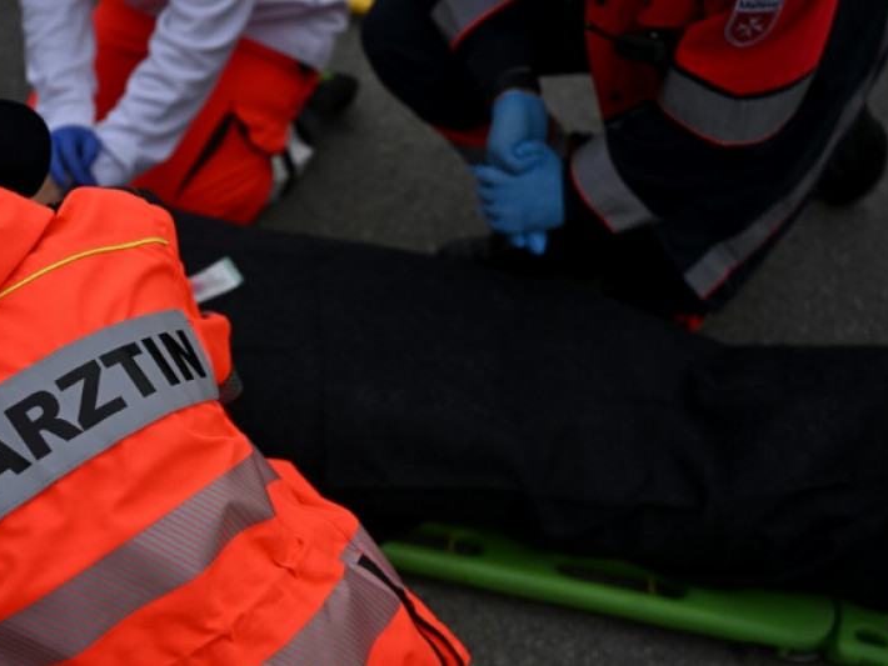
In camera coordinates, the point at [861, 214] has a depth of 8 feet.
The camera is separated from the point at [782, 154] by 6 feet.
From the camera's viewpoint, the farther of the point at [689, 455] and the black shoe at [856, 163] is the black shoe at [856, 163].
From the viewpoint of this photo, the blue nitrile glove at [523, 195] is 6 feet away.
Of the shoulder reflective band at [0, 452] and the point at [345, 294], the lower depth value goes to the shoulder reflective band at [0, 452].
The point at [345, 294] lies at a distance from the shoulder reflective band at [0, 452] of about 2 feet.
The direct distance between the black shoe at [856, 163] and the blue nitrile glove at [523, 195] works out to 2 feet.
